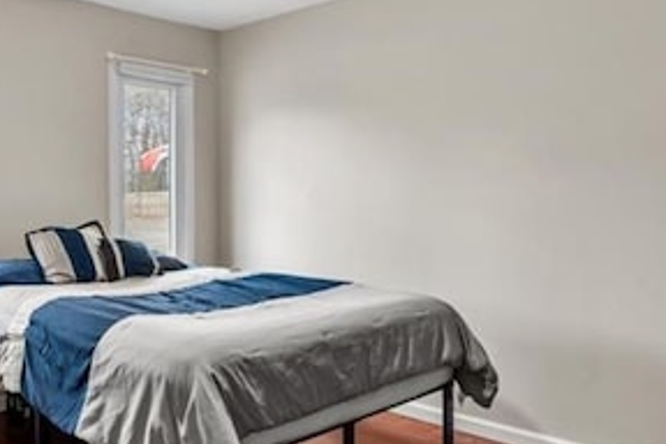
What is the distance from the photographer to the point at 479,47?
146 inches

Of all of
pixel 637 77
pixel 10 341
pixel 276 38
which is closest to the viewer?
pixel 10 341

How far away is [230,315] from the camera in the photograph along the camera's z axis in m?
2.59

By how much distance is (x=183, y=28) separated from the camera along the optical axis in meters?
4.72

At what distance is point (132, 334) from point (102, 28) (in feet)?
8.55

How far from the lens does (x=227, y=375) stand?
209 cm

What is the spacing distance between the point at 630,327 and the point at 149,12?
3252 mm

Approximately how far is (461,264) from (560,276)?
0.51m

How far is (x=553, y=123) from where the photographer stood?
351 cm

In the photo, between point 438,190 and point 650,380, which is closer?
point 650,380

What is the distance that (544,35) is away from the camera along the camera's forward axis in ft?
11.5

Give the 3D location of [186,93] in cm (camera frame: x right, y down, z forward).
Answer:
(-106, -92, 477)

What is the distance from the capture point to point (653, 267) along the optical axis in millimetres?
3279

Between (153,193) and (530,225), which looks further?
(153,193)

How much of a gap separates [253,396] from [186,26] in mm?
3315

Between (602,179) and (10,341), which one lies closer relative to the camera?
(10,341)

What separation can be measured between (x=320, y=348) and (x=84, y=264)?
1.63 m

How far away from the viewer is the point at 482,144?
3.74 meters

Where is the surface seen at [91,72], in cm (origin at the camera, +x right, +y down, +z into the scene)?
(-152, -94, 410)

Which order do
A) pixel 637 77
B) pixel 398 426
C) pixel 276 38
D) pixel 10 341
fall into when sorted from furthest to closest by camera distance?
pixel 276 38 → pixel 398 426 → pixel 637 77 → pixel 10 341

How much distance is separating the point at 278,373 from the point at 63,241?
5.86 ft

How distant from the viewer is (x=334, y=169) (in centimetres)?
434

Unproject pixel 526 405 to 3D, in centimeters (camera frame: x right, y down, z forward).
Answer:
(90, 89, 364)
